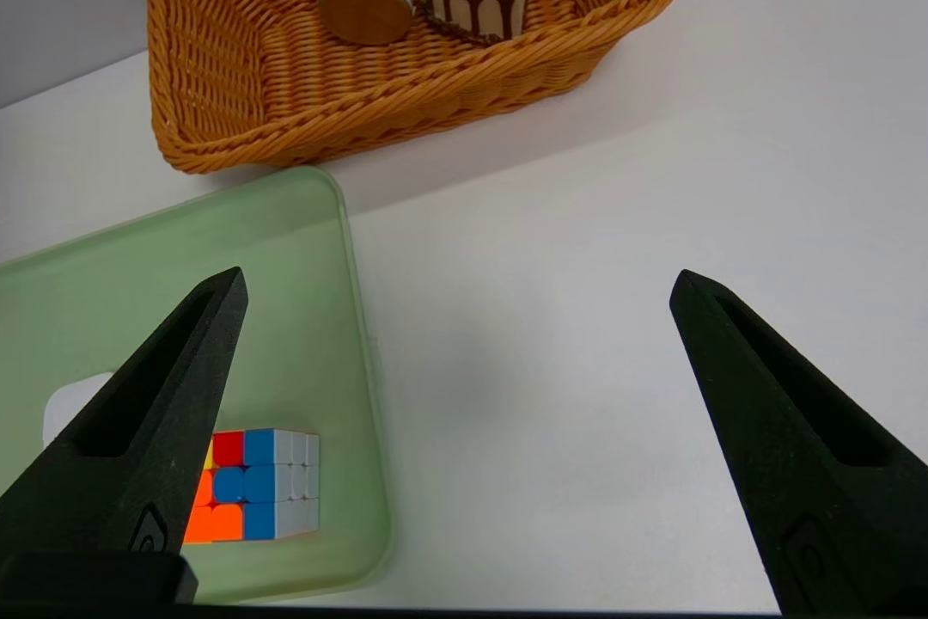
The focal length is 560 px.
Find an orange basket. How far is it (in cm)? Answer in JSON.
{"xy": [276, 95], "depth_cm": 40.4}
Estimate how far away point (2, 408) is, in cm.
41.1
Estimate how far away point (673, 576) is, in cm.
27.6
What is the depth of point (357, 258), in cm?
36.7
